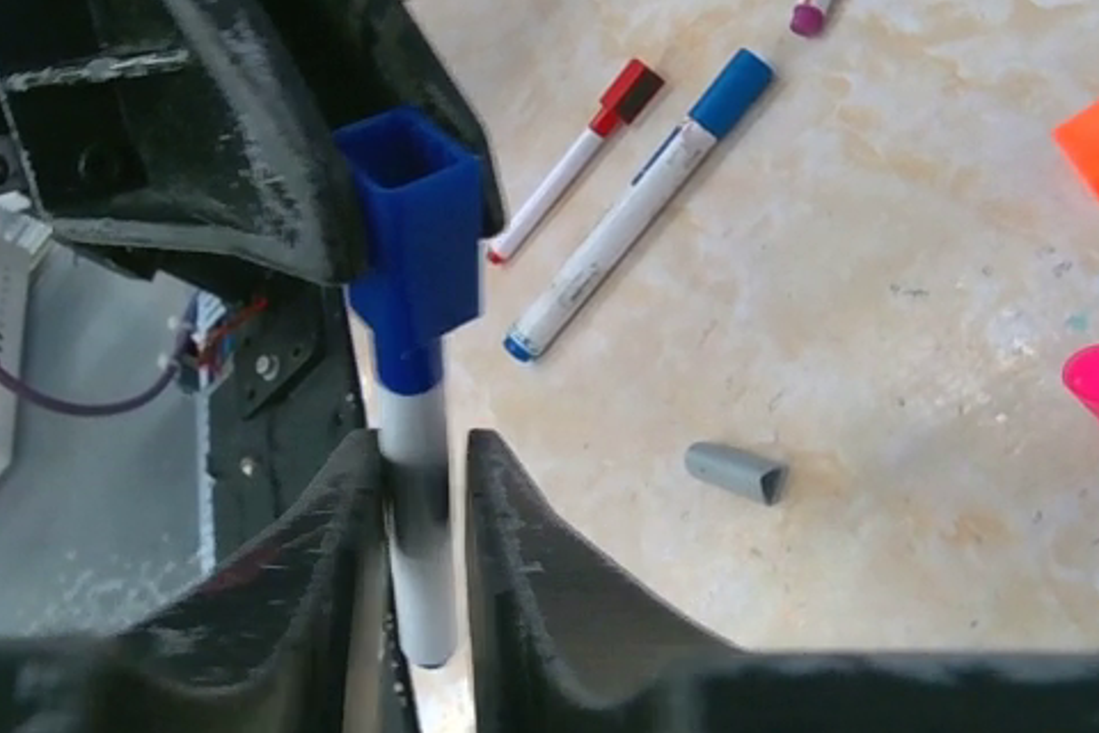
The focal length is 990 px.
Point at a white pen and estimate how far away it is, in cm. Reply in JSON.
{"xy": [742, 79], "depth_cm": 35.6}
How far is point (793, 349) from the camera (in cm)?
31.2
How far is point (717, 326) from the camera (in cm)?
33.8
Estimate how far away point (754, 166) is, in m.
0.352
